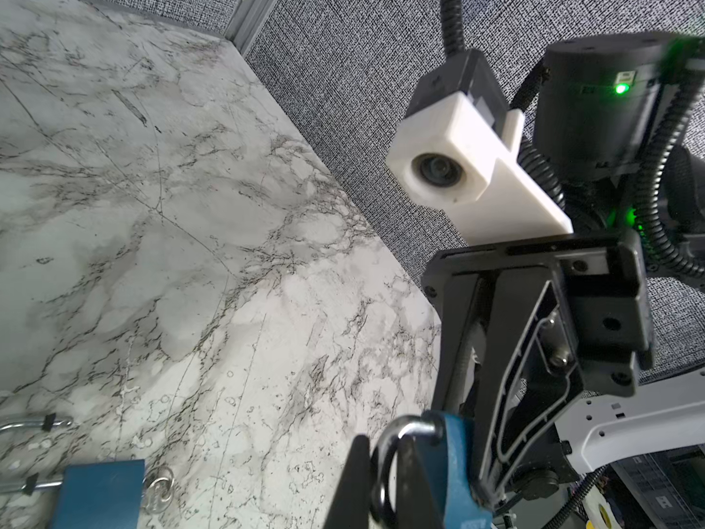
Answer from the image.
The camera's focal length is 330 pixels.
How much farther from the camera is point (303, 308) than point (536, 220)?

~263 millimeters

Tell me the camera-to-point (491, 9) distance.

~502 millimeters

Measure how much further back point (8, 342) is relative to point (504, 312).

~94 millimeters

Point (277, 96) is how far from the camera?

~697 millimeters

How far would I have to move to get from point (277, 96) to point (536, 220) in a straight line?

~678 millimeters

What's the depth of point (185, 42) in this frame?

~521 millimeters

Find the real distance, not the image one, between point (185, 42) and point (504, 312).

~601 millimeters

